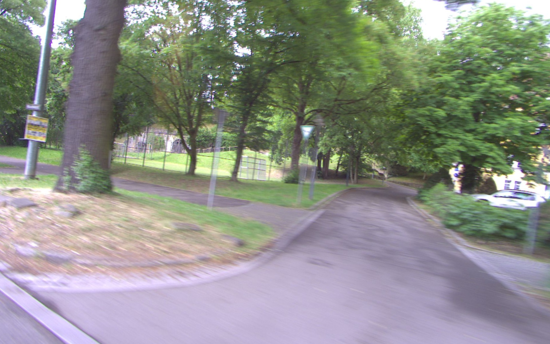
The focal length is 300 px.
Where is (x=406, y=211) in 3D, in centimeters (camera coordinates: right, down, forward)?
(652, 190, 1492)

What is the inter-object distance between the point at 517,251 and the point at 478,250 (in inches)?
38.3

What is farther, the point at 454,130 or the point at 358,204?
the point at 454,130

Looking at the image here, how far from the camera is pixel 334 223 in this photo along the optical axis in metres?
9.14

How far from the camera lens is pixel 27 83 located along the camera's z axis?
56.2 feet

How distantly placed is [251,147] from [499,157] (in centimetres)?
1476

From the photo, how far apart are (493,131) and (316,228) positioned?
1631cm

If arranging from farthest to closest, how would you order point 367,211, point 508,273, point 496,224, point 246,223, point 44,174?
point 44,174, point 367,211, point 496,224, point 246,223, point 508,273

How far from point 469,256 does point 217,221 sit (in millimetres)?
6083

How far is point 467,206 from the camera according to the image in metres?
10.2

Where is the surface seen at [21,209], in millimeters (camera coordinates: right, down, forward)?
(-4230, 596, 4928)

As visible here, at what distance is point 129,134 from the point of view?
24.5m

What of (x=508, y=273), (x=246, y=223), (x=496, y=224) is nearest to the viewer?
(x=508, y=273)

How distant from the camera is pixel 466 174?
79.5 ft

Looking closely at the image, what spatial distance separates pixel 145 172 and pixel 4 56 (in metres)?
9.99

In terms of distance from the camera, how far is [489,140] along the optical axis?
2023 cm

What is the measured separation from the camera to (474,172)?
24.0 metres

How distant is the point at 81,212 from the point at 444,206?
13667 millimetres

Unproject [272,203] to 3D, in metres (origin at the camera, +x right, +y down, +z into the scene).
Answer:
(-0.09, 1.16, 11.56)

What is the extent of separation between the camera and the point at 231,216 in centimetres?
847

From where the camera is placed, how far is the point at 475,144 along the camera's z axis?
1883 centimetres

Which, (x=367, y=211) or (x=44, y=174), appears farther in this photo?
(x=44, y=174)

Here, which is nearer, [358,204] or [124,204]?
[124,204]
